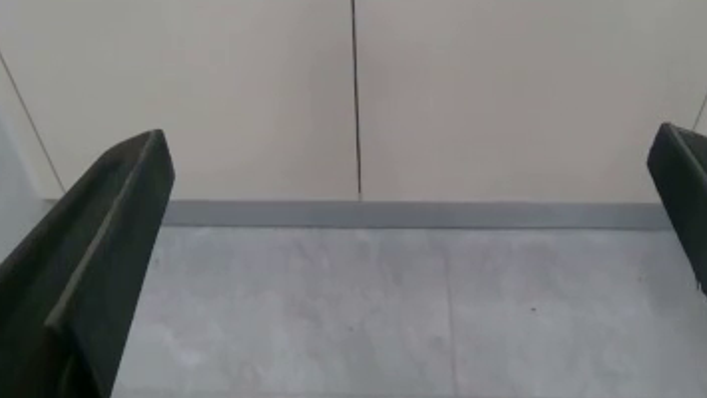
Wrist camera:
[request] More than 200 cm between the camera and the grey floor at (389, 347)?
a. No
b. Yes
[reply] a
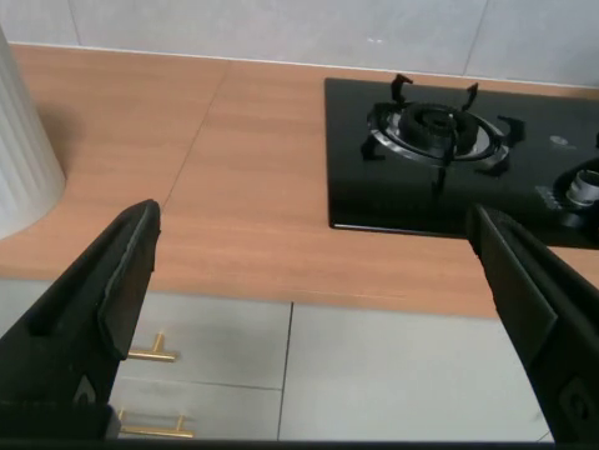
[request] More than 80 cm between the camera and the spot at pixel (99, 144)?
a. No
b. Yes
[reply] a
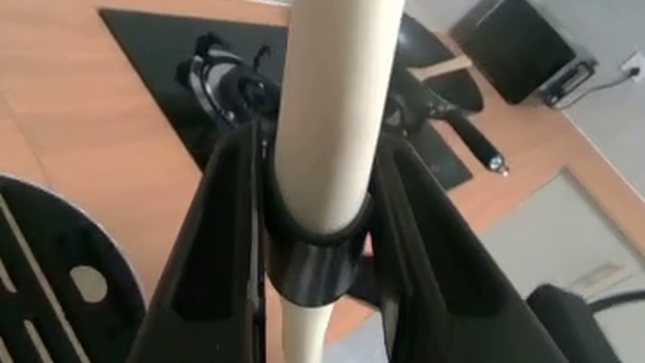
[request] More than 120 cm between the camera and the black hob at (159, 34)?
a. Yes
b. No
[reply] b
